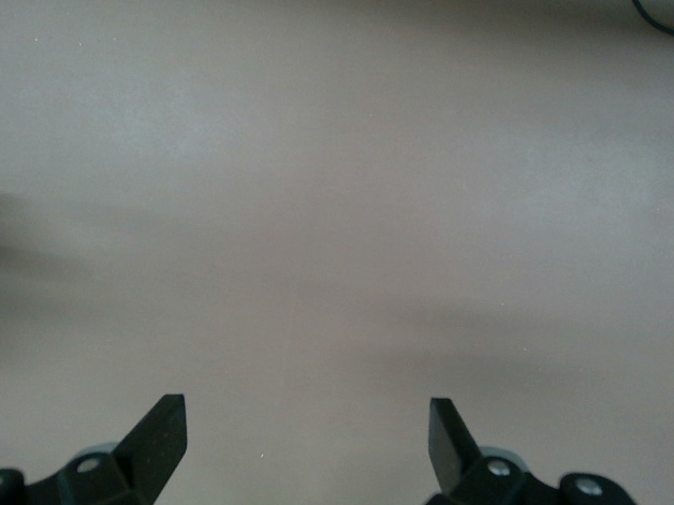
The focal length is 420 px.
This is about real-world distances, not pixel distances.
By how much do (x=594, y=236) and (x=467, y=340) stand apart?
0.779 ft

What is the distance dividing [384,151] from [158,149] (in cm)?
30.7

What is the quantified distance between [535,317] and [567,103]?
1.009ft

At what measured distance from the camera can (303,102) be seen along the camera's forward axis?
1.832 ft

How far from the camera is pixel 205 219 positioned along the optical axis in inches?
22.60

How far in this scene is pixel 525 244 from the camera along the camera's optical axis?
1.952 feet

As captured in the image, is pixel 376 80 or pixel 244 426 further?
pixel 244 426

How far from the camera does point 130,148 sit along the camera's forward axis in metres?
0.559

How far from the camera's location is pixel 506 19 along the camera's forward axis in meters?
0.554

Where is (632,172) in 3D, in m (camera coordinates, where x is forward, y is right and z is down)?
(0.587, 0.423, -0.115)

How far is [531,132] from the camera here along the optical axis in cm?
57.5

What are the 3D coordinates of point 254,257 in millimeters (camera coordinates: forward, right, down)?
(583, -115, 8)

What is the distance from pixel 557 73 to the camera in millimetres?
565

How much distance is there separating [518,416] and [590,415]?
4.48 inches

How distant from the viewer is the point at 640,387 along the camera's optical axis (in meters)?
0.629

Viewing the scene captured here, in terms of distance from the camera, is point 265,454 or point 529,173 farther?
point 265,454

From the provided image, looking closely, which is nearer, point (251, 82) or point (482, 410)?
point (251, 82)

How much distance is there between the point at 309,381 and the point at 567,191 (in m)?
0.461

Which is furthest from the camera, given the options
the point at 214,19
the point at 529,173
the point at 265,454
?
the point at 265,454

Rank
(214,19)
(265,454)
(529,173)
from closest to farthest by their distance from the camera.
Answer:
(214,19)
(529,173)
(265,454)

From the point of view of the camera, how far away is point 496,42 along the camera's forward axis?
55.7 centimetres

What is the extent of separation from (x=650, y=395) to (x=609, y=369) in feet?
0.271

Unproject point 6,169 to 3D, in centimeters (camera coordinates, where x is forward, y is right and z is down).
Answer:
(55.7, -44.4, -11.1)
